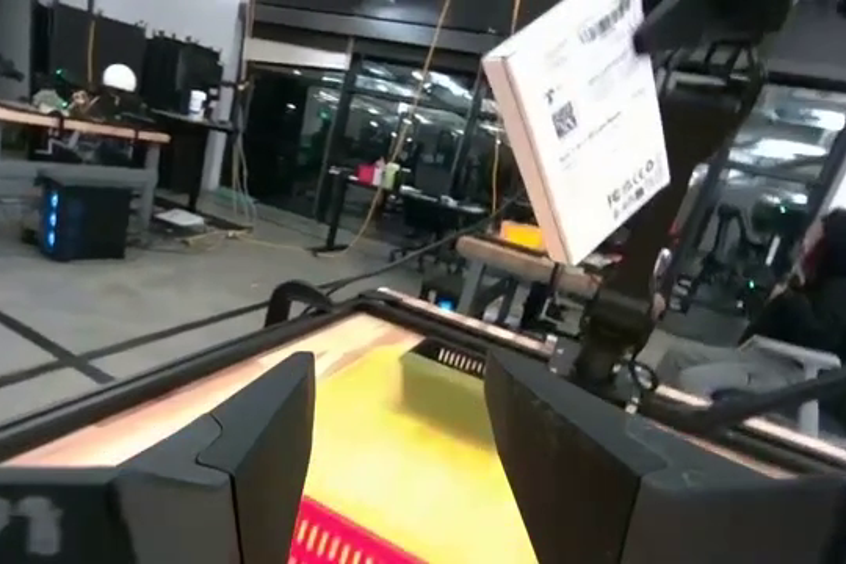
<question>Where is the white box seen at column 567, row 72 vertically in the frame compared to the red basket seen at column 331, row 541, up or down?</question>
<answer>up</answer>
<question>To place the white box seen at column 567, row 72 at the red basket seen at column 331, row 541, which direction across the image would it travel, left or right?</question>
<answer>left</answer>
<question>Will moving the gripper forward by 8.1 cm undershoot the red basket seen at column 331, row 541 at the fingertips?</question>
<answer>yes</answer>
